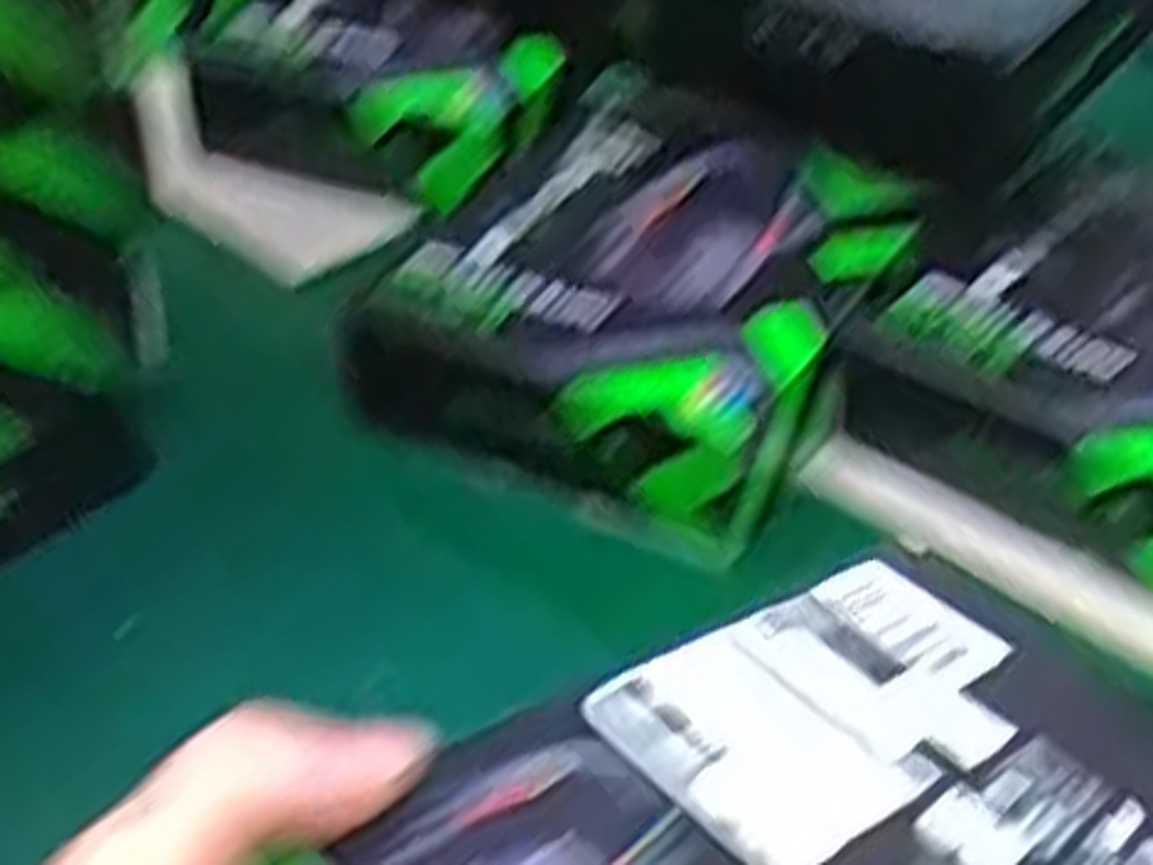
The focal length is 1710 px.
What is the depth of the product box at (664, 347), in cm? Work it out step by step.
Edge pixels: (359, 288), (777, 495)
Physical size ≈ 17.5 cm
Apparent size = sqrt((777 - 359)^2 + (495 - 288)^2) = 466 px
Depth = focal length * physical size / apparent size = 1710 * 17.5 / 466 = 64.2 cm
